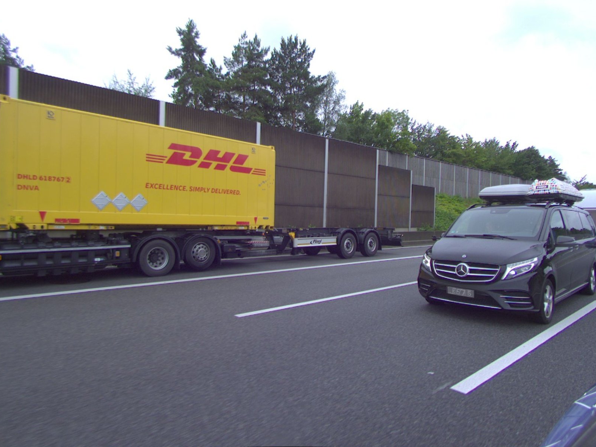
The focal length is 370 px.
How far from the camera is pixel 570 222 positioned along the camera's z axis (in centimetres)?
680

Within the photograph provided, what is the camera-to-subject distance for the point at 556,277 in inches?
234

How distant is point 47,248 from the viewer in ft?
26.7

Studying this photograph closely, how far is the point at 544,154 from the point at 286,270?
8494 cm

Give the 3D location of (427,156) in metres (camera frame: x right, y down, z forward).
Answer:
(19.53, -9.76, 56.29)

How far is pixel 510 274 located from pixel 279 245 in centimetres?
1004

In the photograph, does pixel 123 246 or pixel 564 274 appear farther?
pixel 123 246

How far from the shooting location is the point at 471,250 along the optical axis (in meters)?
6.05

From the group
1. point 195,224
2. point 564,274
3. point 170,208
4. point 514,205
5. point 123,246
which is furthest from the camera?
point 195,224

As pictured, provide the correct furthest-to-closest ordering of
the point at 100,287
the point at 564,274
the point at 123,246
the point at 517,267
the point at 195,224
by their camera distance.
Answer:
the point at 195,224
the point at 123,246
the point at 100,287
the point at 564,274
the point at 517,267

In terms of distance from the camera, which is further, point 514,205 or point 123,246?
point 123,246

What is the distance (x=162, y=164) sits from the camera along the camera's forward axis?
9.90 meters

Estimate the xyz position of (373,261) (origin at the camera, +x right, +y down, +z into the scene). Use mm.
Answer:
(2841, 1370, 14026)

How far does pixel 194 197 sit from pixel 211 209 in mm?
639

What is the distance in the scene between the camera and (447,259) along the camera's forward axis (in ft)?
20.7

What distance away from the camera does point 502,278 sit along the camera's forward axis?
562cm

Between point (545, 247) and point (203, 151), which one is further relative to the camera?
point (203, 151)

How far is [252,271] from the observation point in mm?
10875

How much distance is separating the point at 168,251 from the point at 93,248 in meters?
2.05

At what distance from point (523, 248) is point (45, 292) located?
8.85 m

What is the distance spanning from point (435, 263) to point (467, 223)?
5.02 ft

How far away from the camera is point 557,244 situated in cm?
638

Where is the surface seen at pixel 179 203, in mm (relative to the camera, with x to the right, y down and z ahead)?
(-3328, -531, 10272)
